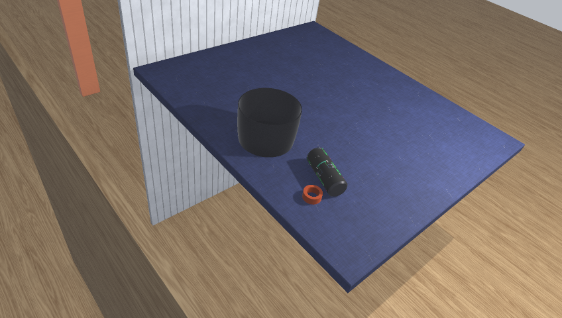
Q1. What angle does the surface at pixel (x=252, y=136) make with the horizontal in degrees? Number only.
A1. 88

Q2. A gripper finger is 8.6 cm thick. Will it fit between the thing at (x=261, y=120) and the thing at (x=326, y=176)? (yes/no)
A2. no

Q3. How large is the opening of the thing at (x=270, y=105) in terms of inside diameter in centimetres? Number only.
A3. 16.3

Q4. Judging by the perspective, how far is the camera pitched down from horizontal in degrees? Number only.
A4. 42

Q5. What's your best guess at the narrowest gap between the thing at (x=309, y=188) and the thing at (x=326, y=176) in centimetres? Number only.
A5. 1.0

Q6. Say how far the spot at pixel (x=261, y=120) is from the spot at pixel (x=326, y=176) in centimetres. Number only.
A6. 30.1

